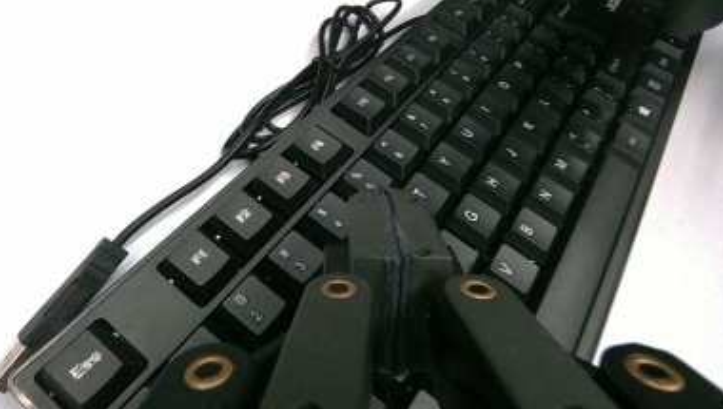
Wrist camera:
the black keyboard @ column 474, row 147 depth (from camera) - 16.4 centimetres
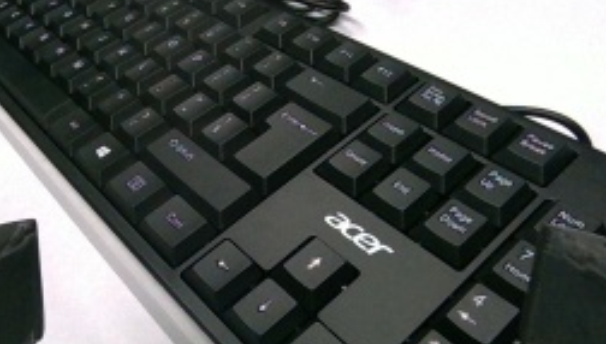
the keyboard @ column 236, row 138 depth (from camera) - 18.9 centimetres
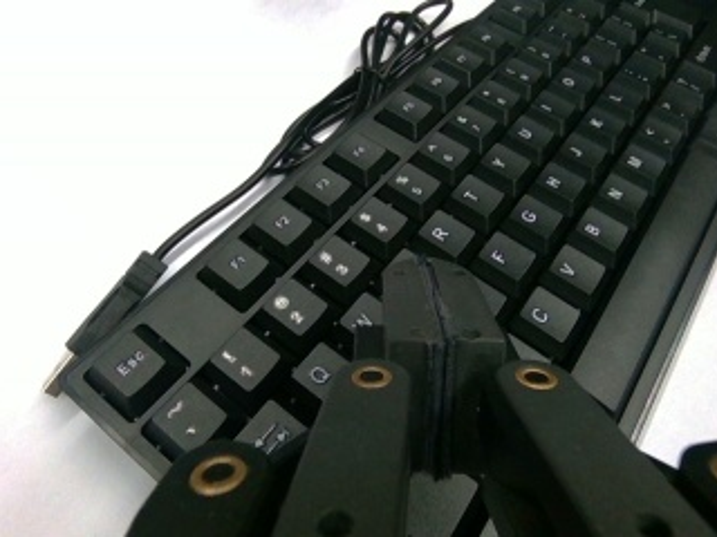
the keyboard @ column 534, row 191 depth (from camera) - 16.2 centimetres
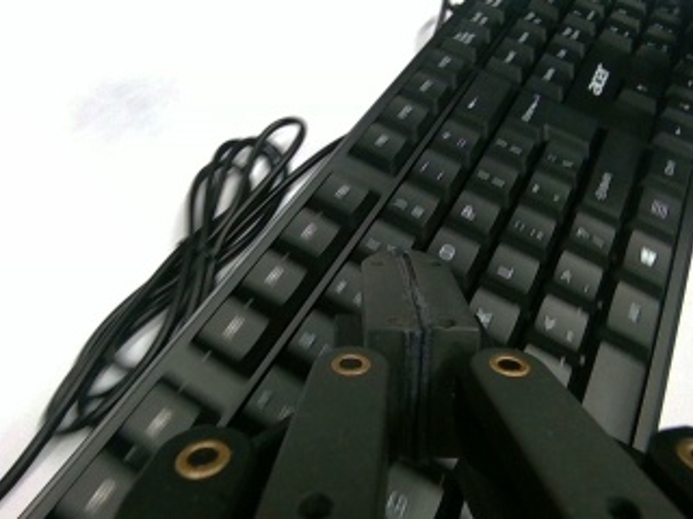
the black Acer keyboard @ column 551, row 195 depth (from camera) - 16.4 centimetres
